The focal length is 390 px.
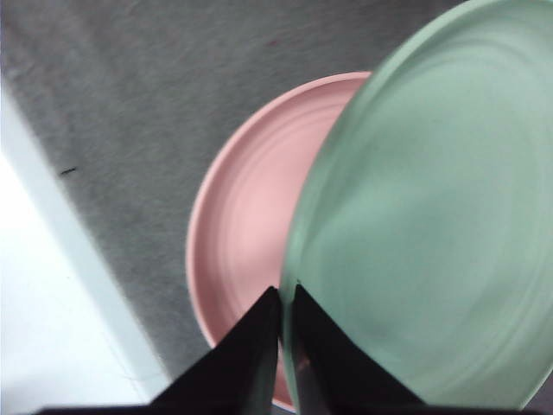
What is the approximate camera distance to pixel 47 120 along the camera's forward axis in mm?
214

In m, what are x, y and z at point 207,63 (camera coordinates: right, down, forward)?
(-0.044, -0.083, 0.226)

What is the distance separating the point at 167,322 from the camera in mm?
235

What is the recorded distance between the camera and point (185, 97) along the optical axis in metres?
0.226

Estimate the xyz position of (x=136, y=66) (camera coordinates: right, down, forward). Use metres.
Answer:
(-0.083, -0.079, 0.220)

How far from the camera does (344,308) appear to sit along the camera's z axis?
139 mm

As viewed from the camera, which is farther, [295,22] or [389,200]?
[295,22]

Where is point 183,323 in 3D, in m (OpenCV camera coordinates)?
(-0.060, 0.071, 0.237)

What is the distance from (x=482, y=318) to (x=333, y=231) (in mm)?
105

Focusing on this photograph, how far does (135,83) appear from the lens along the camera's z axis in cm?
22.0

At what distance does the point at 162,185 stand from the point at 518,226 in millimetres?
184

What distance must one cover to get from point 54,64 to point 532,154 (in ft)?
0.780

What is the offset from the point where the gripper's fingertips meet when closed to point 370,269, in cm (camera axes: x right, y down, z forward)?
(3.0, -0.7, 1.6)

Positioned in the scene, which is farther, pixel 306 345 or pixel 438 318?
pixel 438 318

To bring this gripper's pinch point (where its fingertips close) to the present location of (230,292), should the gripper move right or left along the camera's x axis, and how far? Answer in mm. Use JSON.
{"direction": "left", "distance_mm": 33}

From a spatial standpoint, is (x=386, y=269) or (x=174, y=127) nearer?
(x=386, y=269)

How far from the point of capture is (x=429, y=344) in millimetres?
172

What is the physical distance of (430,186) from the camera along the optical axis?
0.455 ft

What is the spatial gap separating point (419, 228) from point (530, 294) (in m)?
0.094

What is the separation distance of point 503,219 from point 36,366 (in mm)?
256

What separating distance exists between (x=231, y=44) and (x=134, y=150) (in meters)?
0.083

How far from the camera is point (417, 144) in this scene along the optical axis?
12.9 centimetres

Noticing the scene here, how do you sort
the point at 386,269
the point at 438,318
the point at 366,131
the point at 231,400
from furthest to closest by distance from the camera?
the point at 438,318 → the point at 386,269 → the point at 366,131 → the point at 231,400

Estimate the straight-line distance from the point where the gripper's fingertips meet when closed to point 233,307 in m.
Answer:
0.123

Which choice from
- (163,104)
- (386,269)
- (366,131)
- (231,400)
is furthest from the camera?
(163,104)

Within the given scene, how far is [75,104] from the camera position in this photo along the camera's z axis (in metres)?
0.215

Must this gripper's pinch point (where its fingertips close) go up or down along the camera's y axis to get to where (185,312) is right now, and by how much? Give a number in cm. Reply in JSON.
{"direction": "down", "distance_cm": 3.5}
